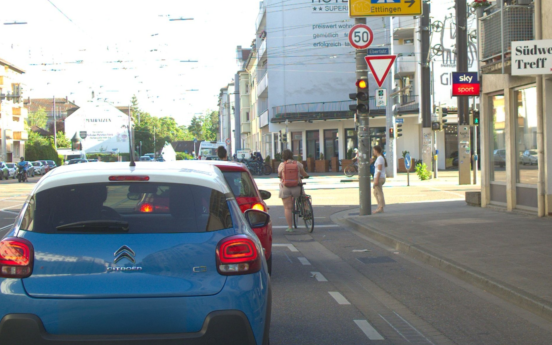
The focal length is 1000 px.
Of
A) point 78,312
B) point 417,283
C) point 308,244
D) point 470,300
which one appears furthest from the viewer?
point 308,244

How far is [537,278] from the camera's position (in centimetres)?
1103

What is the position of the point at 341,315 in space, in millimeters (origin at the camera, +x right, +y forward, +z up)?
(632, 9661, -1365)

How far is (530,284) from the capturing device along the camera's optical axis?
10.7 metres

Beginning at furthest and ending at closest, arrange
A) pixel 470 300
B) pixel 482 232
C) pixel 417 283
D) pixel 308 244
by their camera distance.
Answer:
pixel 308 244 → pixel 482 232 → pixel 417 283 → pixel 470 300

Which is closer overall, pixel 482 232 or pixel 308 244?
pixel 482 232

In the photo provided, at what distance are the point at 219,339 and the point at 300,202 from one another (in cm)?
1488

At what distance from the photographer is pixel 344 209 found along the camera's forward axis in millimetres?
26729

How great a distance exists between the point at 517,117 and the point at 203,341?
16.7m

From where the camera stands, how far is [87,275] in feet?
18.3

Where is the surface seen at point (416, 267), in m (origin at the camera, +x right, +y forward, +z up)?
(1.87, 13.46, -1.26)

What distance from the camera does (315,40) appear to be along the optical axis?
73.9 m

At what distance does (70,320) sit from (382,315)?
4.85 metres

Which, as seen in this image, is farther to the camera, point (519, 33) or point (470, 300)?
point (519, 33)

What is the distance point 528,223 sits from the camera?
18105 mm

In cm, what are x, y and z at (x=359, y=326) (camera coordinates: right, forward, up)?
(76, 913, -139)

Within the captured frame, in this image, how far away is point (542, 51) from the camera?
1768 cm

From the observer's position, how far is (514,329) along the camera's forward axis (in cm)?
872

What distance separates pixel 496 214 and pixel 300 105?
175 ft

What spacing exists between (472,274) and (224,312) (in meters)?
6.81

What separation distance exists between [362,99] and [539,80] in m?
54.7

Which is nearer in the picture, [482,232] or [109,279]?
[109,279]

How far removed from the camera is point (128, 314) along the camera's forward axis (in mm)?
5490
